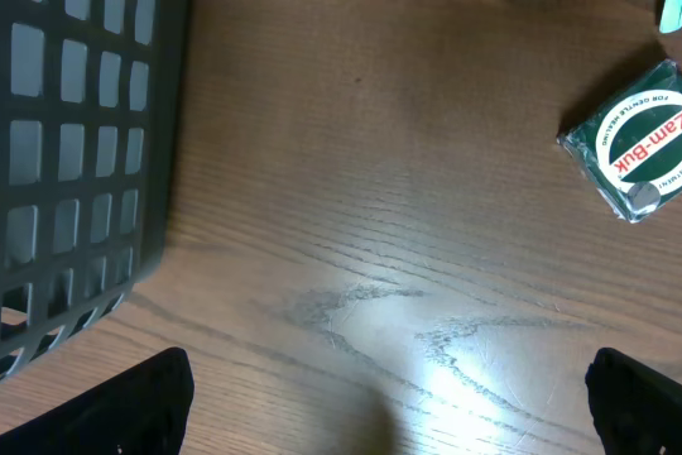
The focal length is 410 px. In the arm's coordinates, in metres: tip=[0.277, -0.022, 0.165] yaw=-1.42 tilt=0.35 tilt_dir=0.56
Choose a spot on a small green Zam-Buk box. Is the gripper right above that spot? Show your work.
Small green Zam-Buk box: pixel (653, 140)
Going straight down, the gripper lands at: (423, 242)
Offset right in the picture ≈ 0.122 m
Offset up in the picture ≈ 0.063 m
Picture right, in the arm's axes = (cos(yaw), sin(yaw)) = (cos(-1.42), sin(-1.42)) = (0.150, -0.989)
Picture up, in the arm's axes = (-sin(yaw), cos(yaw)) = (0.989, 0.150)
Move = offset right * picture right + offset up * picture up = 0.122 * (0.150, -0.989) + 0.063 * (0.989, 0.150) = (0.081, -0.111) m
Goal = tip + move = (0.277, -0.022) + (0.081, -0.111) = (0.358, -0.133) m
Length of the move = sqrt(0.081^2 + (-0.111)^2) = 0.137 m
Lined up (within 0.02 m)? 0.137 >= 0.02, so no
